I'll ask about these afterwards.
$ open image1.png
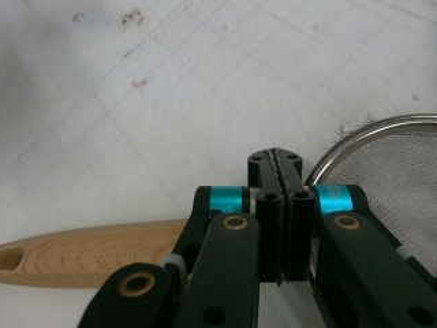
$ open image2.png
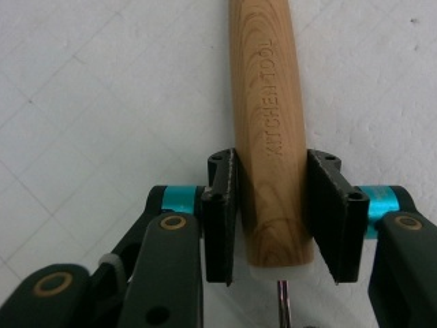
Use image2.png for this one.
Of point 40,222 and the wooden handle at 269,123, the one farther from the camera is point 40,222.
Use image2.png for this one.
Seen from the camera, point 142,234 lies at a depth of 7 cm.
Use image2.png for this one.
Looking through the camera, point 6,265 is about 12 cm away.
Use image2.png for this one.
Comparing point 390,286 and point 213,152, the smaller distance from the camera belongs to point 390,286.
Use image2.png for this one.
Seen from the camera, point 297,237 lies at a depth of 8 cm.
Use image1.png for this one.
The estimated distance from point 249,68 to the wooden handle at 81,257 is 10 cm.
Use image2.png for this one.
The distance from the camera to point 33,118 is 12 cm.
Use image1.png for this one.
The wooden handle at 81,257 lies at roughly 10 cm from the camera.
